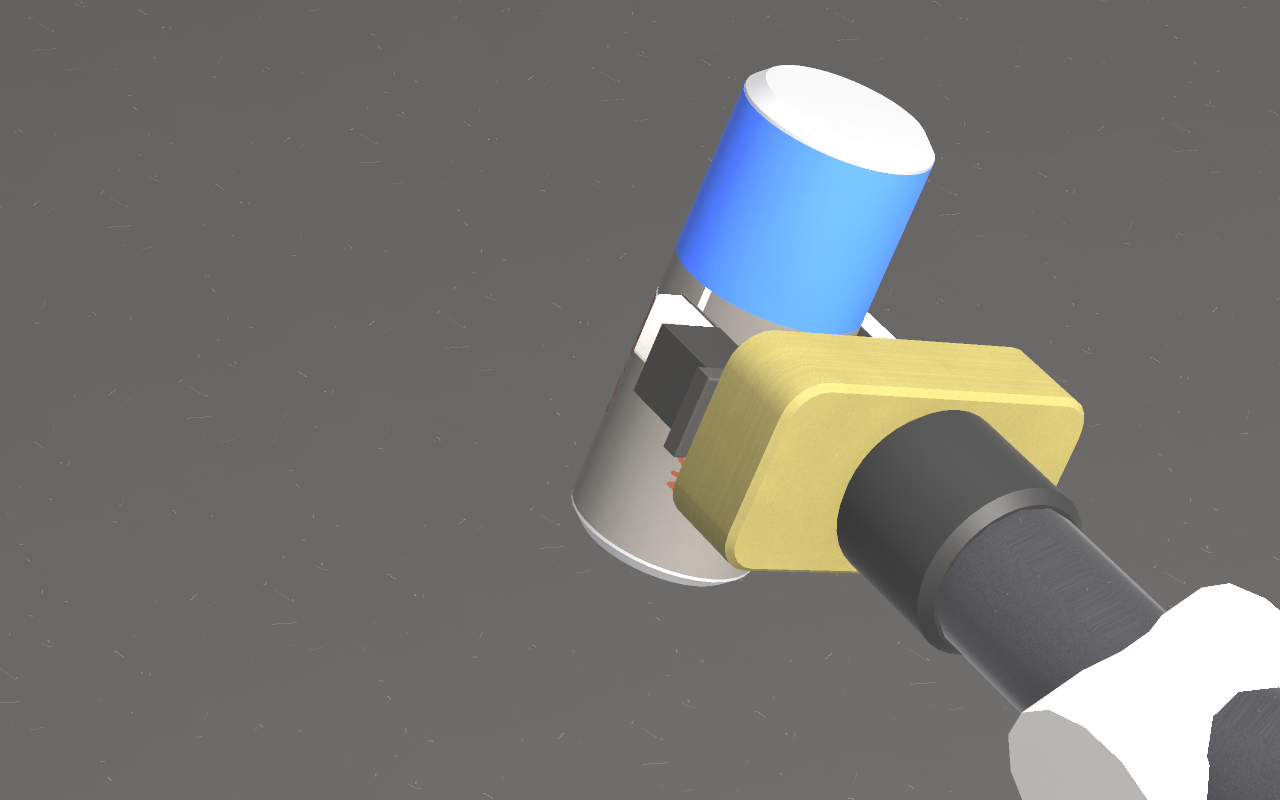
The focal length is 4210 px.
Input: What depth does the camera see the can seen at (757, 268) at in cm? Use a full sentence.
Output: In this image, the depth of the can seen at (757, 268) is roughly 108 centimetres.
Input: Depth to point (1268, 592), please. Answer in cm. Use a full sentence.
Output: The camera is separated from point (1268, 592) by 230 centimetres.
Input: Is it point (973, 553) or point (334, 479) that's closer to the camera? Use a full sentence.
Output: Of point (973, 553) and point (334, 479), nearest the camera position is point (973, 553).
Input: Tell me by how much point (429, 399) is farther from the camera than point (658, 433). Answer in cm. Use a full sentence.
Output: The depth of point (429, 399) exceeds that of point (658, 433) by 126 centimetres.
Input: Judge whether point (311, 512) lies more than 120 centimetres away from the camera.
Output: Yes.
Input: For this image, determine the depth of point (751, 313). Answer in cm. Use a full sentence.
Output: The depth of point (751, 313) is 108 centimetres.
